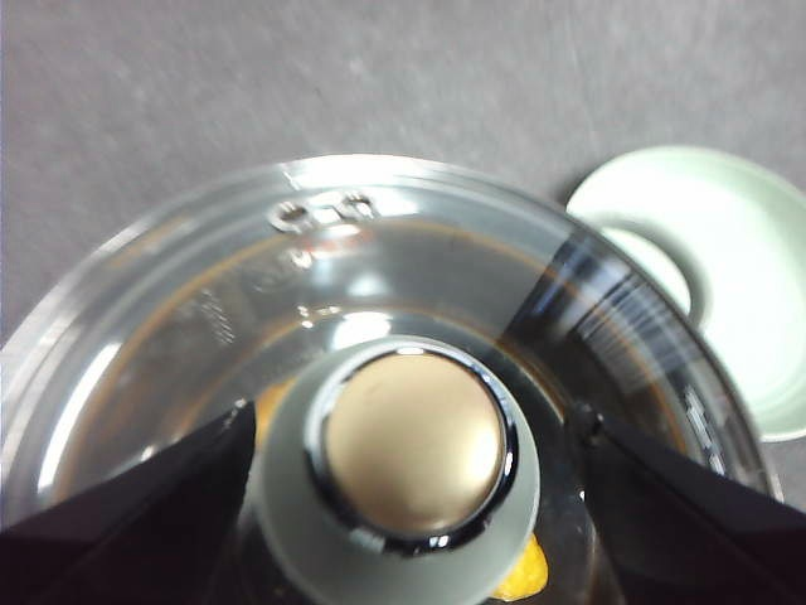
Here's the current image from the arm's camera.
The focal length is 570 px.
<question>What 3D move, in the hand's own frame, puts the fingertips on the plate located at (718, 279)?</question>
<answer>Right 0.200 metres; down 0.045 metres; forward 0.243 metres</answer>
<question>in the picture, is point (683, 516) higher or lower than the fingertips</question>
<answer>Lower</answer>
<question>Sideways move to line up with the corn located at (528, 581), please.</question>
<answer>Right 0.044 metres</answer>
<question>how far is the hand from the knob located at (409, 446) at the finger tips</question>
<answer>0.011 metres</answer>
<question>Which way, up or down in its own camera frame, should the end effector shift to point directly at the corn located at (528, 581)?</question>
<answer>Down</answer>
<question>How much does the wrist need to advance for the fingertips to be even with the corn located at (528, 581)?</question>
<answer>0.053 metres</answer>
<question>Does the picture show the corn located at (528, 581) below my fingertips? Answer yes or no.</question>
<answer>Yes</answer>
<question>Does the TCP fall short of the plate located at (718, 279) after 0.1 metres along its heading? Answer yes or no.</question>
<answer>Yes</answer>
